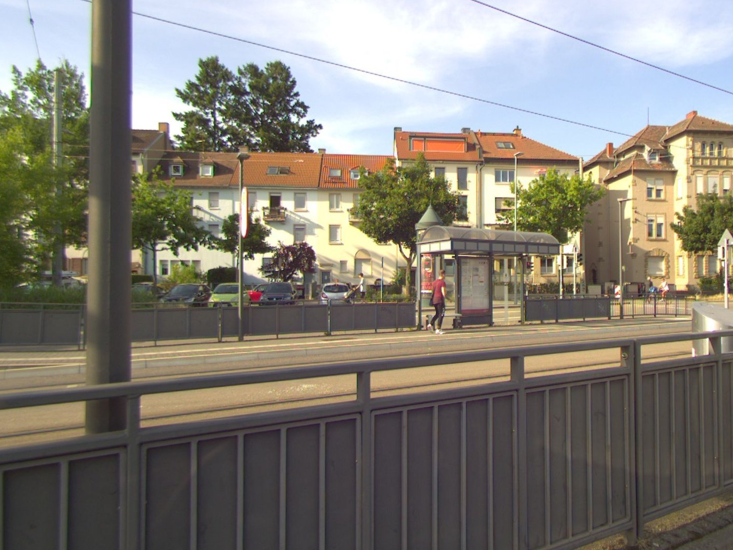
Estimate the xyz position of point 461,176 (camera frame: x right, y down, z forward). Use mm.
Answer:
(10157, -10075, 53133)

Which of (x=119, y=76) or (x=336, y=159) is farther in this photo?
(x=336, y=159)

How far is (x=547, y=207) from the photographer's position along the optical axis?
122ft

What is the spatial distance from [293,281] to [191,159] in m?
17.7

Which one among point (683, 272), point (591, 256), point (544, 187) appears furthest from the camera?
point (591, 256)

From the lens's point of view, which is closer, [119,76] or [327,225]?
[119,76]

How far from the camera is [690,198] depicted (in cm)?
4688

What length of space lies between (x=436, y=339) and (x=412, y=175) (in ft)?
90.2

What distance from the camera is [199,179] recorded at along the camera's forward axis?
159ft

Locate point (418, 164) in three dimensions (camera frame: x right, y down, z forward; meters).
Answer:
(4.16, -8.31, 39.45)

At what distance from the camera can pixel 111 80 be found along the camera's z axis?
147 centimetres

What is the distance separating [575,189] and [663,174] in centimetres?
1941

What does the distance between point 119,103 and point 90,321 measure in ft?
38.7

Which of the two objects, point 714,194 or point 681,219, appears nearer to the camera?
point 681,219

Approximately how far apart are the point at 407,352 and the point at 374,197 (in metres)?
28.3

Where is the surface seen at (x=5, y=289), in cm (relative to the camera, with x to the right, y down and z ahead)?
(-1336, 52, 2038)

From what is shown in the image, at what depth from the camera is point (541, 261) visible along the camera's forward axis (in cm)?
4996

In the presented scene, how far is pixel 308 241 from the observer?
160ft

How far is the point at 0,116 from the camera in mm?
35737

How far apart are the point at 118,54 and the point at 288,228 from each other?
47.8 m

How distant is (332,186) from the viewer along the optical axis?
160 ft

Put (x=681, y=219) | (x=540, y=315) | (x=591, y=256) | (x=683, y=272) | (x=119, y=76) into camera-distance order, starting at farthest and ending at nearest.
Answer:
(x=591, y=256), (x=683, y=272), (x=681, y=219), (x=540, y=315), (x=119, y=76)

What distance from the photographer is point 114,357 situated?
9606 millimetres
